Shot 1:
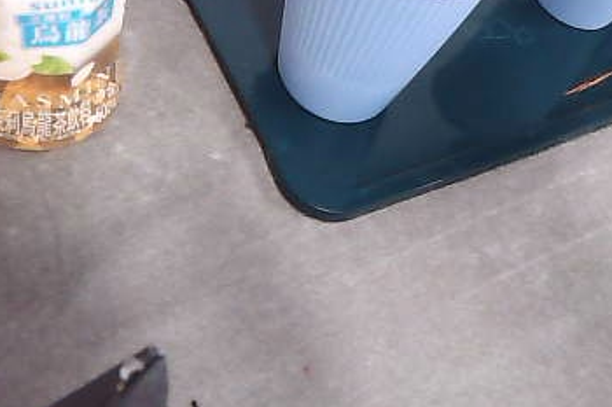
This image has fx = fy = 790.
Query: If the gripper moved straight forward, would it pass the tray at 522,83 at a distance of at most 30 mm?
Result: no
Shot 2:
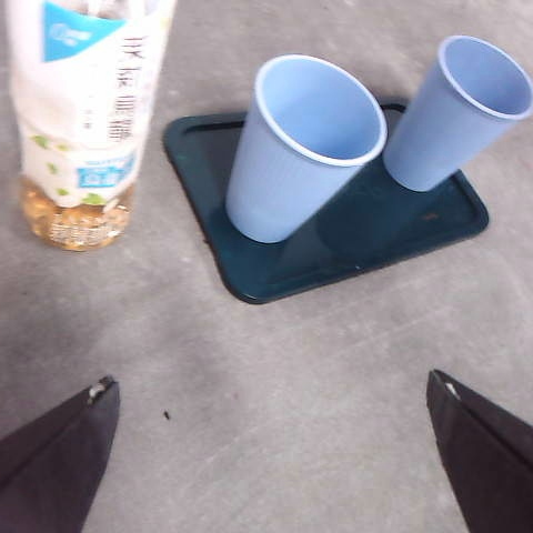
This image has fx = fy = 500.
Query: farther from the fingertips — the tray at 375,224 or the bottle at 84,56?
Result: the tray
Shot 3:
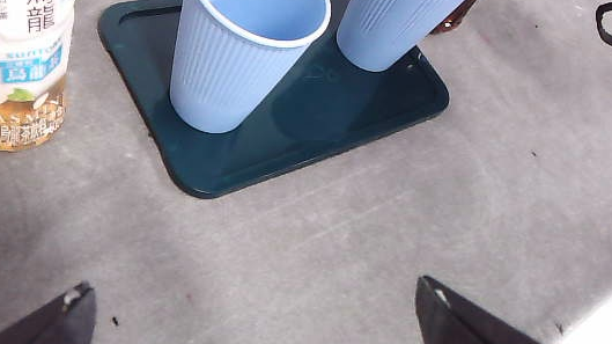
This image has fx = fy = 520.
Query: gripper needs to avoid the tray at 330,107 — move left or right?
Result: left
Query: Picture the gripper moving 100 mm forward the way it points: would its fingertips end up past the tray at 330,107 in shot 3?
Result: no
